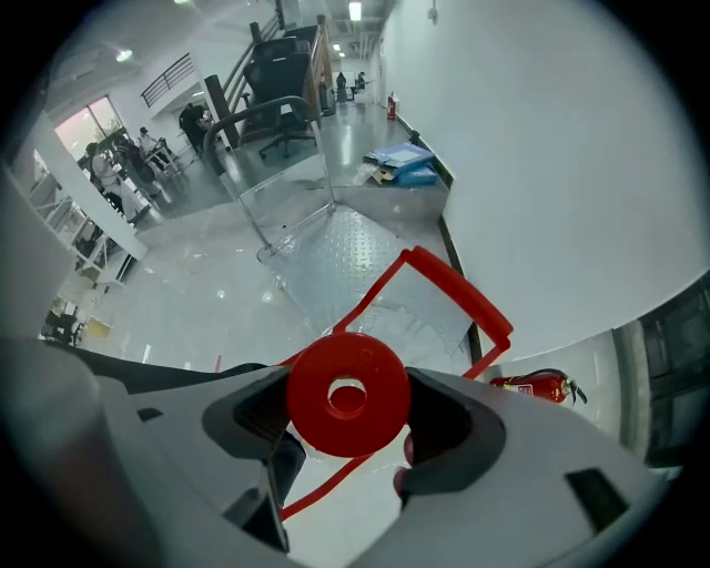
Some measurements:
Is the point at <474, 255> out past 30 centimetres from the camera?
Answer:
yes
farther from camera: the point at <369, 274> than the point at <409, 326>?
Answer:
yes
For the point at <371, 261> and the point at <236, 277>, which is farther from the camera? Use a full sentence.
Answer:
Ranking the point at <371, 261> and the point at <236, 277> by depth, the farther comes out as the point at <236, 277>.
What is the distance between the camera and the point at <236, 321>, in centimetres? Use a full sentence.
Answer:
The point at <236, 321> lies at roughly 90.0 centimetres from the camera.
